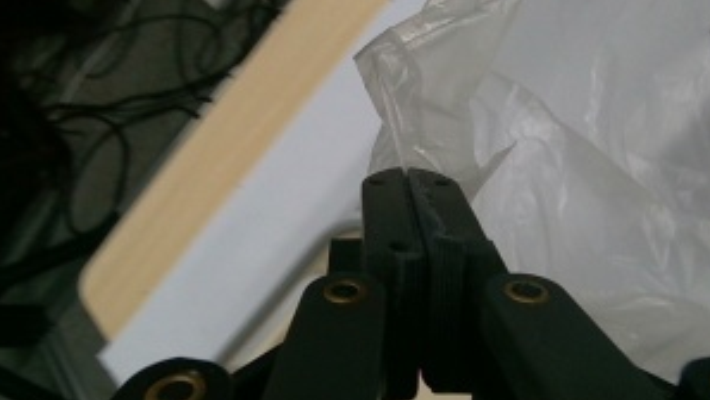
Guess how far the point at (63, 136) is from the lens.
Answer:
about 1.50 m
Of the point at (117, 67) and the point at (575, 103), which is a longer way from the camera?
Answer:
the point at (117, 67)
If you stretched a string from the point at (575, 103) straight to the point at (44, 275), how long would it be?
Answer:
about 1.46 m
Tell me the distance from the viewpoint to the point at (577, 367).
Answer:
about 0.06 m
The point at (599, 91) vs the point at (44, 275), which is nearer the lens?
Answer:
the point at (599, 91)
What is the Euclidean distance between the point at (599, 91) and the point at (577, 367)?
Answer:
about 0.32 m
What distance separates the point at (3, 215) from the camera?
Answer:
about 1.42 m
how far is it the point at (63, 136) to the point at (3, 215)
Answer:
about 0.26 m
